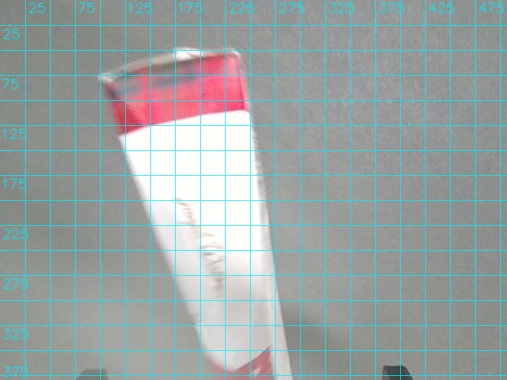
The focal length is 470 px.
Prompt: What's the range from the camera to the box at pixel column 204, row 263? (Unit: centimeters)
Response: 13.7 centimetres

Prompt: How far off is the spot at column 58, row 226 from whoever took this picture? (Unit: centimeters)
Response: 24.9 centimetres

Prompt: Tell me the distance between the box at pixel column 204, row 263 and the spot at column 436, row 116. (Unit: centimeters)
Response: 15.8 centimetres

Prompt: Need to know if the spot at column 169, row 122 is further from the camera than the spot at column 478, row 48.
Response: nope

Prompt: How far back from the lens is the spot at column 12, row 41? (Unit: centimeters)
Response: 24.3 centimetres

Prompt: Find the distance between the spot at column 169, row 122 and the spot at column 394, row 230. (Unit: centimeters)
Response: 15.0 centimetres

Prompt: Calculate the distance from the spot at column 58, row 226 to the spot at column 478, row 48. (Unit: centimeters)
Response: 23.4 centimetres

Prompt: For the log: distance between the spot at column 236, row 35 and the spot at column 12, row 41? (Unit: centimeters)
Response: 11.1 centimetres

